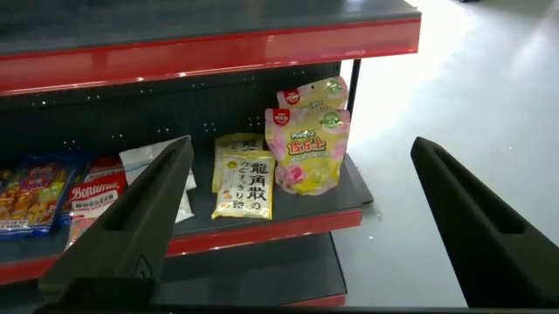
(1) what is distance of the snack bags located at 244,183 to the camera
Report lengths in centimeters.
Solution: About 67.4 centimeters.
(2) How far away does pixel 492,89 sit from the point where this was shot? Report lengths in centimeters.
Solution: Pixel 492,89 sits about 180.2 centimeters away.
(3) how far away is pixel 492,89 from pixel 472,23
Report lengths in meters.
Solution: About 0.892 meters.
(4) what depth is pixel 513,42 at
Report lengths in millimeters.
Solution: 2167 millimeters.
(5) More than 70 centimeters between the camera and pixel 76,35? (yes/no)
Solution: No.
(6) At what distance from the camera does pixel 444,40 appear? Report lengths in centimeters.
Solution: Maybe 215.9 centimeters.
